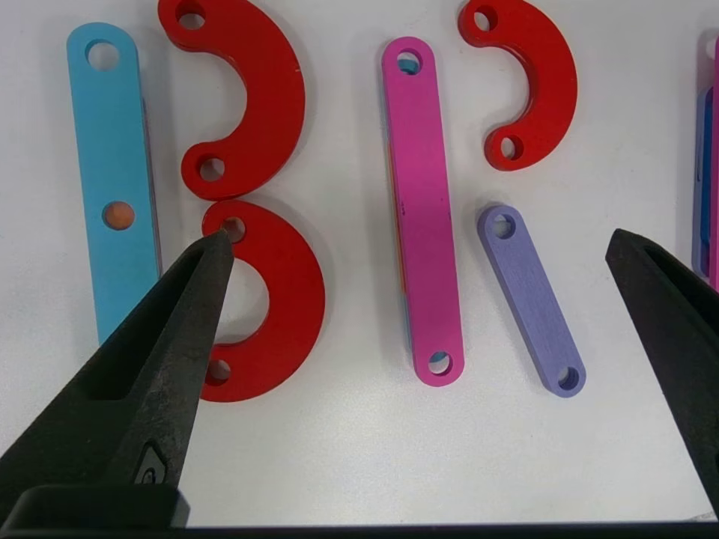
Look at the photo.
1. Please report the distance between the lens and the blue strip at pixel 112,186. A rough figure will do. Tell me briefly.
The estimated depth of the blue strip at pixel 112,186 from the camera is 16 cm.
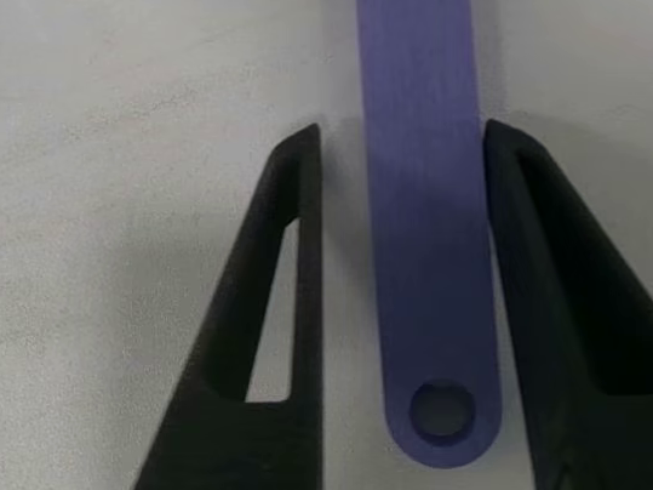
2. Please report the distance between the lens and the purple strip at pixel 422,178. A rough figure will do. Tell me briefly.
The estimated depth of the purple strip at pixel 422,178 from the camera is 12 cm.
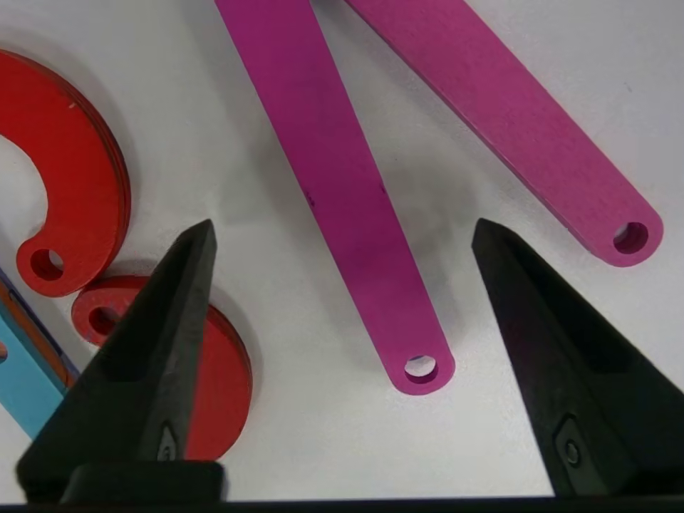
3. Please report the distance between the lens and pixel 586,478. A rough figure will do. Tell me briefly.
The estimated depth of pixel 586,478 from the camera is 8 cm.
